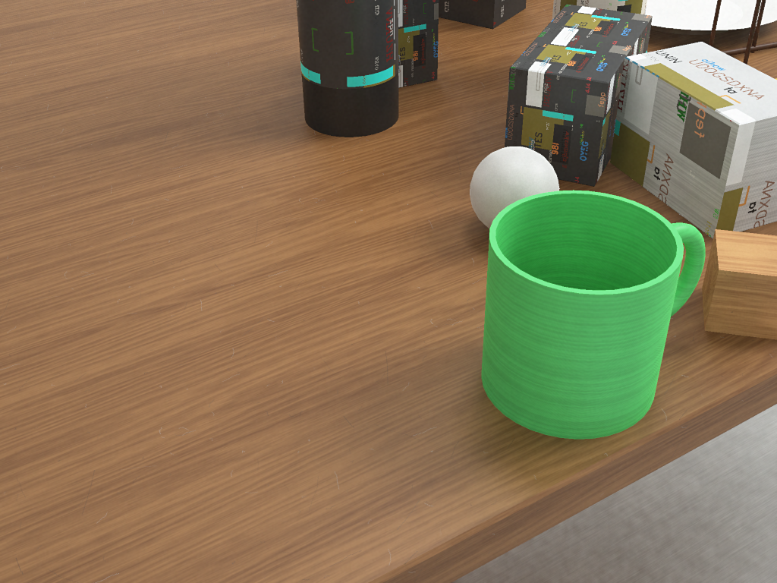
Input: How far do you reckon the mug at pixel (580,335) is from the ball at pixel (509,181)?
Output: ~0.174 m
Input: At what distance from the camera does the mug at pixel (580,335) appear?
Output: The depth is 0.423 m.
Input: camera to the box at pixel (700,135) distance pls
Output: That's 0.588 m.
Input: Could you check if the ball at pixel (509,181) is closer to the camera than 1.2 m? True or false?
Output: true
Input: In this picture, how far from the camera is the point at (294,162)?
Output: The depth is 0.695 m.
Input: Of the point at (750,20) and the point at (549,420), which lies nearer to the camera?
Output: The point at (549,420).
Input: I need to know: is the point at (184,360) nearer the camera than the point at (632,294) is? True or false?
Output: false
